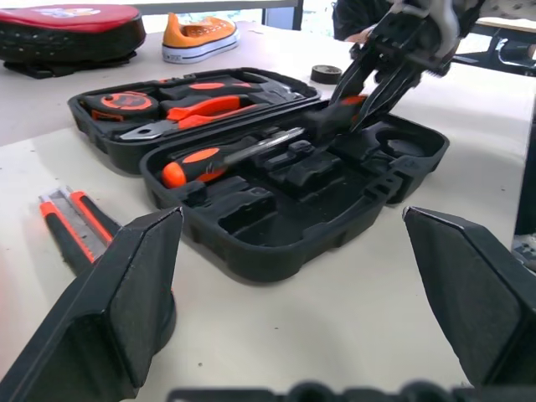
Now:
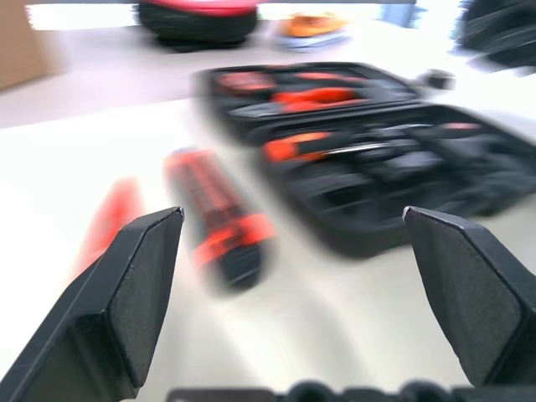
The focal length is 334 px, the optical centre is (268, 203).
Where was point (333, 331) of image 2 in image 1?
[264, 375]
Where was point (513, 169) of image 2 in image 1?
[409, 153]
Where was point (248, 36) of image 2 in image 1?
[130, 52]
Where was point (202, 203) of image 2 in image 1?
[86, 253]
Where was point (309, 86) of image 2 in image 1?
[199, 98]
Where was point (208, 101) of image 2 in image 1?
[86, 130]
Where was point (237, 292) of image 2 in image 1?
hidden
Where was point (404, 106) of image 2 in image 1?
[300, 106]
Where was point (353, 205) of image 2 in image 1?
[264, 221]
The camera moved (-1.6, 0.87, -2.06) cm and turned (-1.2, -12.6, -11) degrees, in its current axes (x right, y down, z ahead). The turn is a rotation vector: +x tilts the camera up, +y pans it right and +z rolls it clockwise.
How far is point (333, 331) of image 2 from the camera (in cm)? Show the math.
In image 1: (264, 375)
Lens distortion: small
With the camera's turn undone = (264, 375) rotated by (1.2, 12.6, 11) degrees = (305, 371)
Shift in y = 371 - 331 = 40 px
Pixels from centre = 371 - 203 = 168 px
Depth = (focal length × move down - pixels from centre × move ahead) / shift = (334 × 0.87 - 168 × (-2.06)) / 40 = (290.58 - (-346.08)) / 40 = 636.66 / 40 = 15.9 cm
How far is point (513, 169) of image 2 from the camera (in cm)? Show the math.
In image 1: (409, 153)
Lens distortion: small
With the camera's turn undone = (409, 153) rotated by (1.2, 12.6, 11) degrees = (515, 178)
Shift in y = 178 - 169 = 9 px, too small to triangulate
Estimated depth ≈ 26.3 cm
